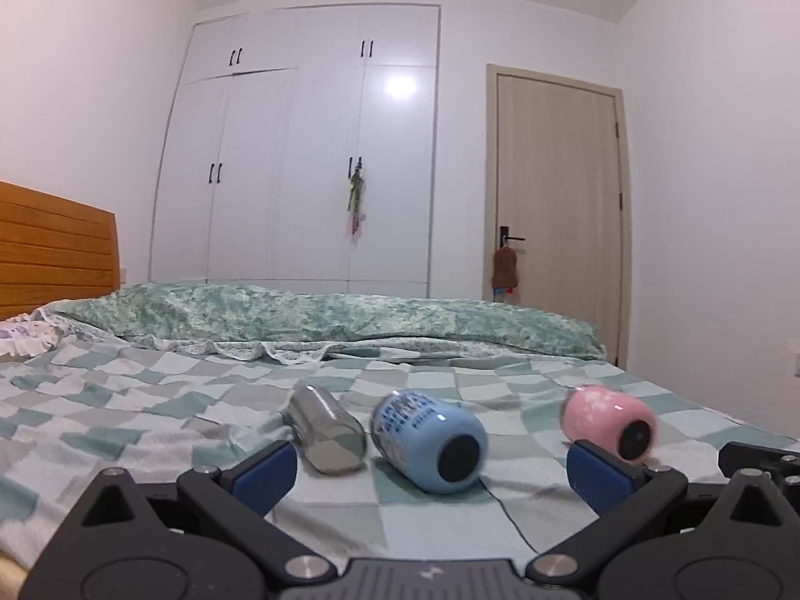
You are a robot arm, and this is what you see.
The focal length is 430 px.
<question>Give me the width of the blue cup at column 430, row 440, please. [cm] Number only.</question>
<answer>8.0</answer>
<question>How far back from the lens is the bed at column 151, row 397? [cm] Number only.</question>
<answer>58.1</answer>
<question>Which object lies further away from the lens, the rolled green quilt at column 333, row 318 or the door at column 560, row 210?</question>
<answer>door</answer>
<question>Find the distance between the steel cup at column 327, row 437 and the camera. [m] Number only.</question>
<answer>0.395</answer>
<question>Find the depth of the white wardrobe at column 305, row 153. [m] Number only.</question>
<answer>2.152</answer>
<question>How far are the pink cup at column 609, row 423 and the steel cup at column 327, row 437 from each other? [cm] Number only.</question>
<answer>28.2</answer>
